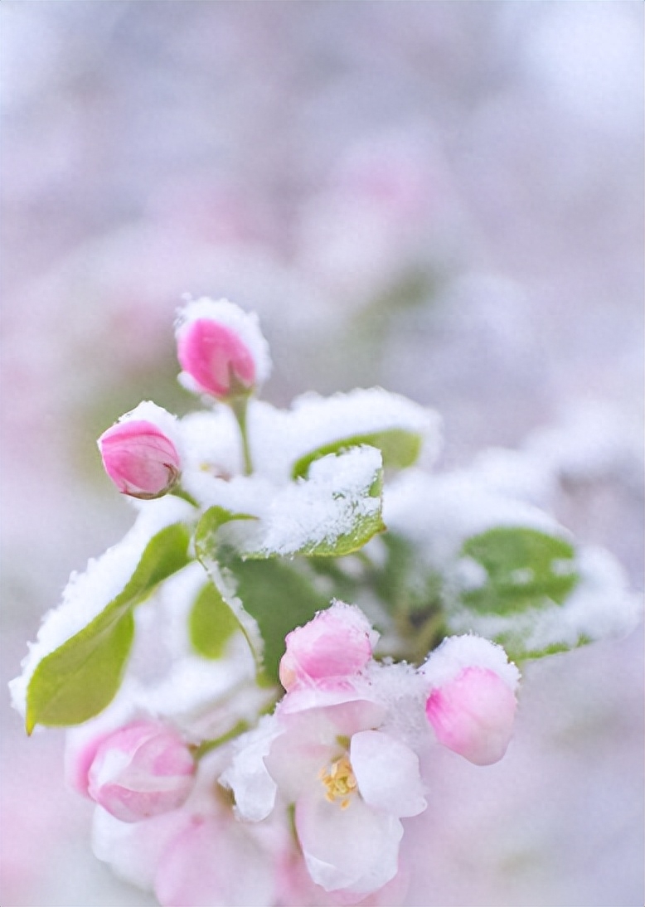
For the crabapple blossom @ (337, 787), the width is 27 millimetres.
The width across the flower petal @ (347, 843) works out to 15 millimetres.
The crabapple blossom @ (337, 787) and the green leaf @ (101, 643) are 38 millimetres apart.
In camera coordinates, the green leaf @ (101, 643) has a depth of 205 millimetres.
